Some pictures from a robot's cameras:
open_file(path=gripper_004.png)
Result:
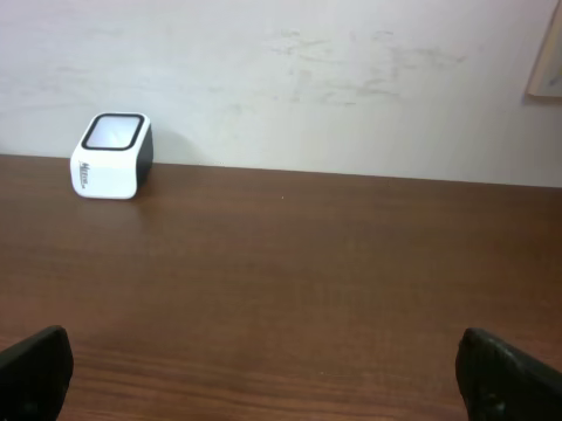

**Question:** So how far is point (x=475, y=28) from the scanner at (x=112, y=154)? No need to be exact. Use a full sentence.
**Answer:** Measured in 3D, the distance from point (x=475, y=28) to the scanner at (x=112, y=154) is 52 centimetres.

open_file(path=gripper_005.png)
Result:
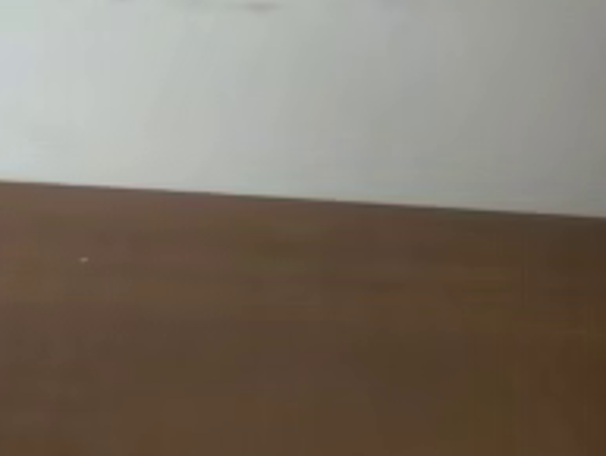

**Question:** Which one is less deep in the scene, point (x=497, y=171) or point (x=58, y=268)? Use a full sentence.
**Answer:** Between point (x=58, y=268) and point (x=497, y=171), the nearer to the camera turns out to be point (x=58, y=268).

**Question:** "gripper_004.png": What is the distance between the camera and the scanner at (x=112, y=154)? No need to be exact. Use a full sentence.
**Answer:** From where the picture was taken, the scanner at (x=112, y=154) is about 49 centimetres away.

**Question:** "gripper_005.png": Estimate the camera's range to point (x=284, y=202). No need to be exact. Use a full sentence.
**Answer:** The z-distance from the camera to point (x=284, y=202) is 64 centimetres.

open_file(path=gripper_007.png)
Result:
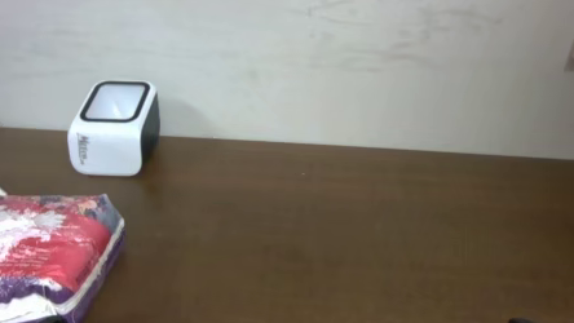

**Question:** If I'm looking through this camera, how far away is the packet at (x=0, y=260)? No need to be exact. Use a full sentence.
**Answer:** Measured from the camera, the packet at (x=0, y=260) is 28 centimetres away.

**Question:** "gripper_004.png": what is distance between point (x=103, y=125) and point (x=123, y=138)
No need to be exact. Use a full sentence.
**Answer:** The actual distance between point (x=103, y=125) and point (x=123, y=138) is close to 5 centimetres.

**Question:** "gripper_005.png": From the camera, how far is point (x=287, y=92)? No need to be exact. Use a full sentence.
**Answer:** Point (x=287, y=92) lies at roughly 63 centimetres from the camera.

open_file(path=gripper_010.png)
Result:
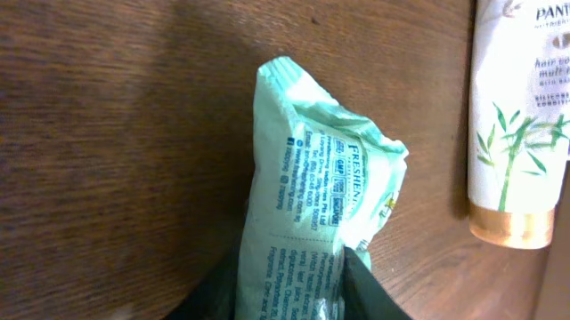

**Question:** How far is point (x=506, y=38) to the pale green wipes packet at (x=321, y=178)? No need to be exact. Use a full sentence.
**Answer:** The Euclidean distance from point (x=506, y=38) to the pale green wipes packet at (x=321, y=178) measures 17 centimetres.

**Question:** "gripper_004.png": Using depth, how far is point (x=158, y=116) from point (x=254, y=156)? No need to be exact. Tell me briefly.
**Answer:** Straight-line distance, point (x=158, y=116) to point (x=254, y=156): 17 centimetres.

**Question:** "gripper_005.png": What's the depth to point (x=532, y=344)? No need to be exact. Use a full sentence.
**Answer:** The distance between the lens and point (x=532, y=344) is 53 centimetres.

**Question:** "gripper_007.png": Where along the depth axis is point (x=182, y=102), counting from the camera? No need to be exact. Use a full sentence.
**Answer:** The distance between the lens and point (x=182, y=102) is 63 centimetres.

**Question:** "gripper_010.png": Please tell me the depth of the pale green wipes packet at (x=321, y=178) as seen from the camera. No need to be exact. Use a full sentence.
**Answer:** The pale green wipes packet at (x=321, y=178) sits 8 centimetres from the camera.

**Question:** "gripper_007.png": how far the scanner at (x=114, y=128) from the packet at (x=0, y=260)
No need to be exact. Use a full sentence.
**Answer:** The straight-line distance between the scanner at (x=114, y=128) and the packet at (x=0, y=260) is 25 centimetres.

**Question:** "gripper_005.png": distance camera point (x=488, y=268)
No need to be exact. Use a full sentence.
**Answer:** The distance from the camera to point (x=488, y=268) is 60 centimetres.

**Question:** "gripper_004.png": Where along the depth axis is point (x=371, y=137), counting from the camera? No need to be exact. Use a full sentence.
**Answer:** Point (x=371, y=137) lies at roughly 61 centimetres from the camera.

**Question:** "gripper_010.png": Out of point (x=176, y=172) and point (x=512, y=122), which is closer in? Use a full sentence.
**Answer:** Depth-wise, of point (x=176, y=172) and point (x=512, y=122), the nearer is point (x=176, y=172).

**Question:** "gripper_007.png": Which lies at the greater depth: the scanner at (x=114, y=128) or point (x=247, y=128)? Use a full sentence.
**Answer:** From the camera's viewpoint, the farther of the scanner at (x=114, y=128) and point (x=247, y=128) is point (x=247, y=128).

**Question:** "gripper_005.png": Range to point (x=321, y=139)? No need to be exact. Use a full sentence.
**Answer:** The picture puts point (x=321, y=139) at a depth of 64 centimetres.

